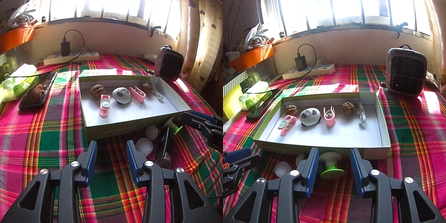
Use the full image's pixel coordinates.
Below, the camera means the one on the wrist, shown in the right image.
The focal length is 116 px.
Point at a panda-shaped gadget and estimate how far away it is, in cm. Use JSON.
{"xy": [310, 116], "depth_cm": 23.9}
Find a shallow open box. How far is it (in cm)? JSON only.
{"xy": [371, 152], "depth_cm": 15.3}
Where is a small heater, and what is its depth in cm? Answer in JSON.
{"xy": [405, 71], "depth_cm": 23.3}
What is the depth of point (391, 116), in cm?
23.4
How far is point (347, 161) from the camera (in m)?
0.176
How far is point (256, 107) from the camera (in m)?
0.350
